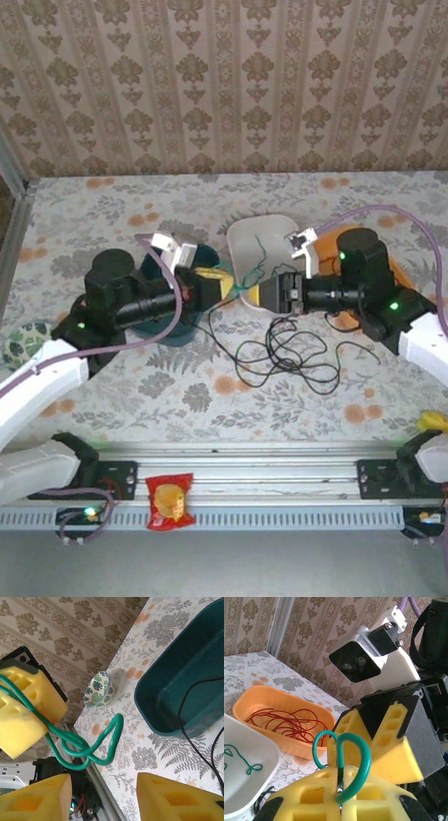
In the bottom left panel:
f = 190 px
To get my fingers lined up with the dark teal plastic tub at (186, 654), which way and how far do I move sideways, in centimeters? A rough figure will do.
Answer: Just about 17 centimeters right.
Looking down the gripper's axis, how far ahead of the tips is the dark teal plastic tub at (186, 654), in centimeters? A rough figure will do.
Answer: Close to 32 centimeters.
